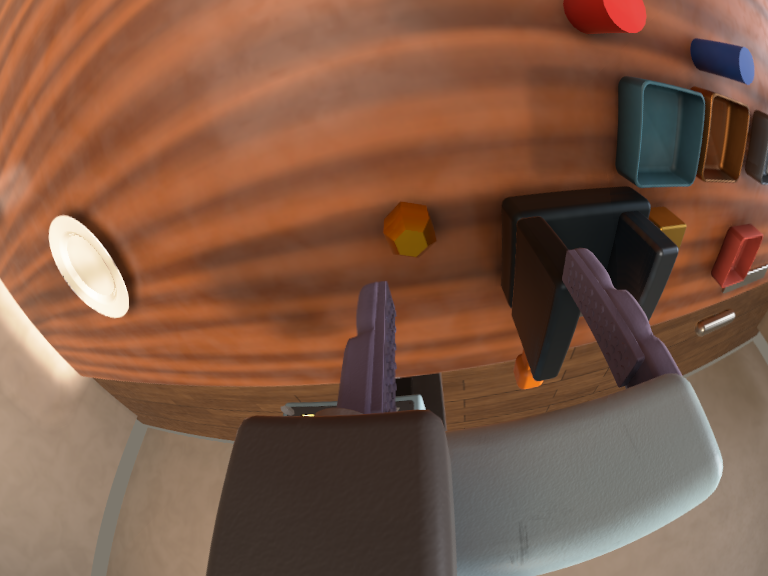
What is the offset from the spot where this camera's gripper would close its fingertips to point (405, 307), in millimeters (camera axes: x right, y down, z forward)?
(19, 17, 186)

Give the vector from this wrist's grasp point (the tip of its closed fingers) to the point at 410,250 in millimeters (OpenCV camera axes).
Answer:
(16, -31, 101)

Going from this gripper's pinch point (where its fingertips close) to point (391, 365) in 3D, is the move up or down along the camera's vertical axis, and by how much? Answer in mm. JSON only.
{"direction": "down", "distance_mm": 22}

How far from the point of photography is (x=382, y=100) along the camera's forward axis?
6.99 inches

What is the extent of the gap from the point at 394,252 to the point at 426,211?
0.133 ft

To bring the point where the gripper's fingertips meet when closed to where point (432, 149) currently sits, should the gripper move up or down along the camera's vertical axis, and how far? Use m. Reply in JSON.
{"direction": "up", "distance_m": 0.105}

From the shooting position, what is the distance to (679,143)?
6.08 inches

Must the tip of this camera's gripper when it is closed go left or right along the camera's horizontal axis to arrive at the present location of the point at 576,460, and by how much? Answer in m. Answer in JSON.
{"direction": "right", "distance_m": 0.031}

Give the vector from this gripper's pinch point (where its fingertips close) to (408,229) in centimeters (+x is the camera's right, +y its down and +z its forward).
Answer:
(1.4, -4.5, 9.0)

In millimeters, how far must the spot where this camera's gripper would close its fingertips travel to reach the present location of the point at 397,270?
157

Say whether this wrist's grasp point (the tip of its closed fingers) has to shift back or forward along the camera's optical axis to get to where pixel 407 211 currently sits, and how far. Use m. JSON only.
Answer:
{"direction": "forward", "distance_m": 0.097}

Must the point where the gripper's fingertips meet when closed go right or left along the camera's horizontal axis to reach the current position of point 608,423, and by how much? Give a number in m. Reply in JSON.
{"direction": "right", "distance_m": 0.040}

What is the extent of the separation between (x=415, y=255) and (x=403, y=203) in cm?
4.3

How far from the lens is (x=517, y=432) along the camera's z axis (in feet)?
0.16

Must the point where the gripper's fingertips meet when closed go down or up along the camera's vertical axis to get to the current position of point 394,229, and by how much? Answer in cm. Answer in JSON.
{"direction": "up", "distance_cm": 4.6}

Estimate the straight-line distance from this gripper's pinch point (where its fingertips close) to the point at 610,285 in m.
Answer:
0.08

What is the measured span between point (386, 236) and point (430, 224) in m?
0.03

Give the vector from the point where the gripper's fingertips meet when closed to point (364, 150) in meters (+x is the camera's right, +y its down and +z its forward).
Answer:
(-0.018, -0.104, 0.084)

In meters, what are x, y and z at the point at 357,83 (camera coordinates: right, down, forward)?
(-0.018, -0.140, 0.169)

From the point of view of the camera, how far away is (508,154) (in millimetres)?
198
